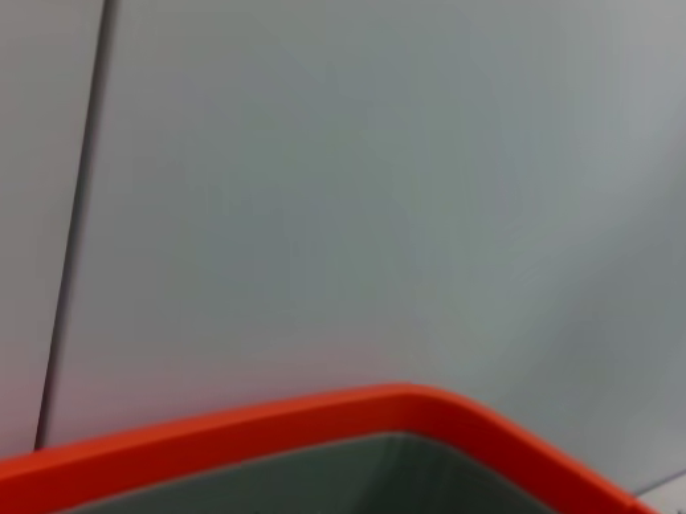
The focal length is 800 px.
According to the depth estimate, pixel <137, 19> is 24.7 cm from the camera.
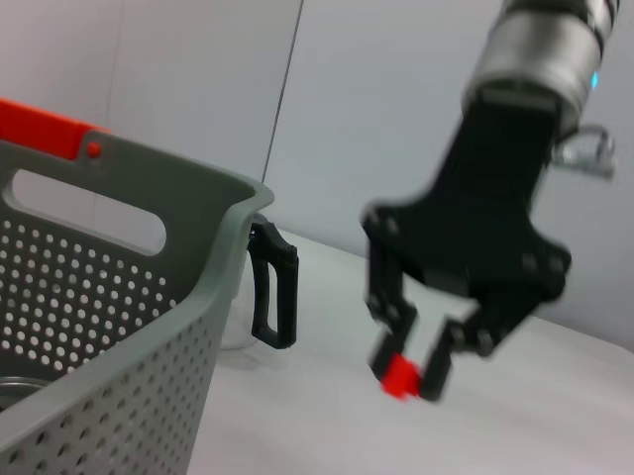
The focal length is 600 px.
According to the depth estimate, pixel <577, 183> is 81.6 cm from the camera.
